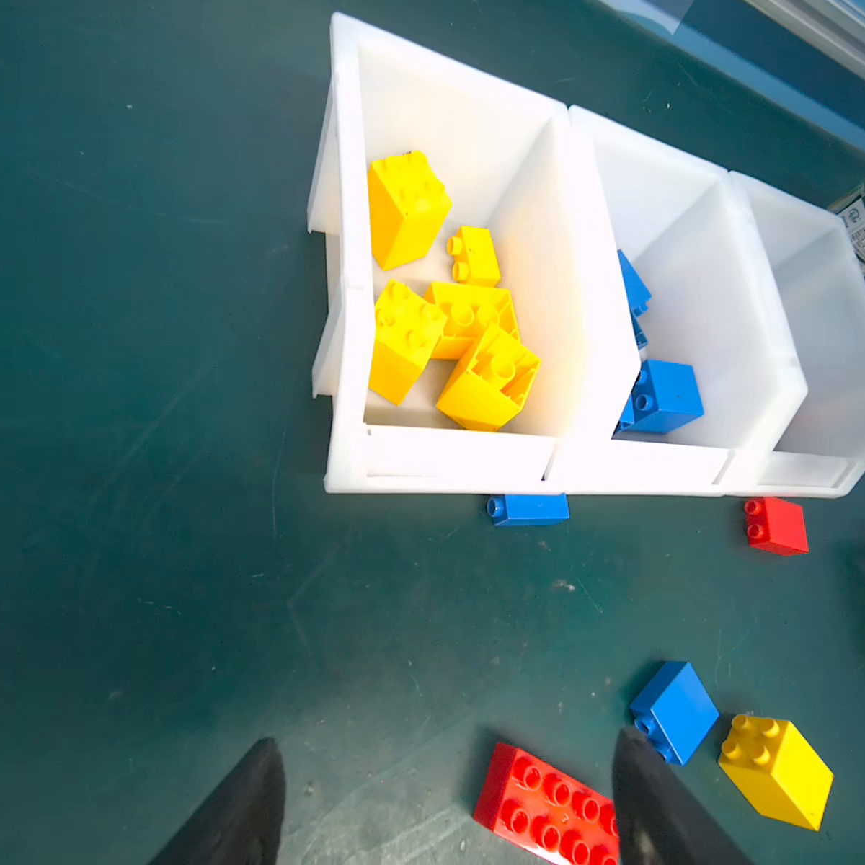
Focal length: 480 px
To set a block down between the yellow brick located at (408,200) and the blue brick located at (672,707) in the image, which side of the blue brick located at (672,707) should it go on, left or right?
Left.
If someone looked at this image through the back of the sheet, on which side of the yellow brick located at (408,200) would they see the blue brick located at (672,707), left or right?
Left.
